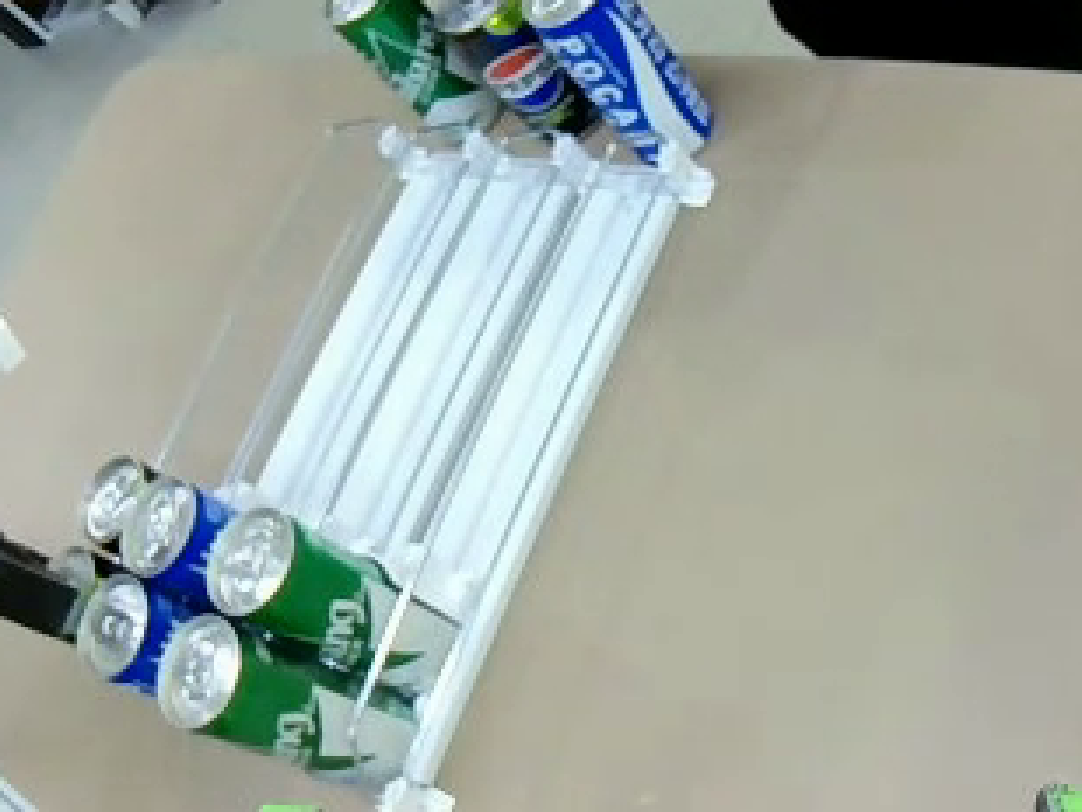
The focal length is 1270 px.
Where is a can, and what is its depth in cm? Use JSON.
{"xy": [583, 8], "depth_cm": 61.9}
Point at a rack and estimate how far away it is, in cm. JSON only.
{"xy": [442, 358], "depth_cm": 72.7}
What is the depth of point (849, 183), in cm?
66.1
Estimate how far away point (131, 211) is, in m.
0.971
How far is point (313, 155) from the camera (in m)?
0.881
